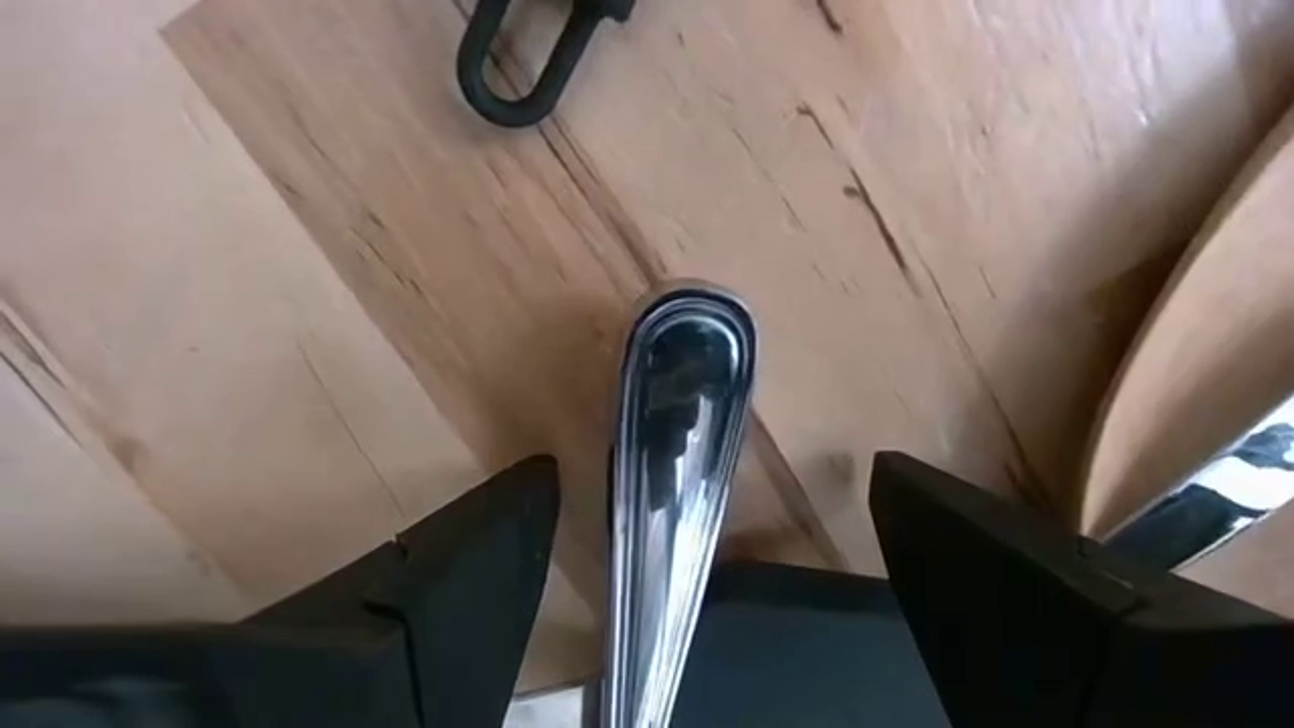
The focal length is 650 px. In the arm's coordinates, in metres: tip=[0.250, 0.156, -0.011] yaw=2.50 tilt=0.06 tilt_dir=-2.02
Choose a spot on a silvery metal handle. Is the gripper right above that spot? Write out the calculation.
Silvery metal handle: at (690, 352)
Where the gripper would land: (721, 477)
Error right in the picture ≈ -0.006 m
Error up in the picture ≈ 0.024 m
Picture right, in the arm's axes = (cos(yaw), sin(yaw)) = (cos(2.50), sin(2.50)) = (-0.801, 0.598)
Picture up, in the arm's axes = (-sin(yaw), cos(yaw)) = (-0.598, -0.801)
Move = error right · picture right + error up · picture up = -0.006 · (-0.801, 0.598) + 0.024 · (-0.598, -0.801) = (-0.010, -0.023) m
New position = tip + move = (0.250, 0.156) + (-0.010, -0.023) = (0.240, 0.133) m
Length of the move = √((-0.010)² + (-0.023)²) = 0.025 m
Lined up (within 0.02 m)? 0.025 ≥ 0.02, so no
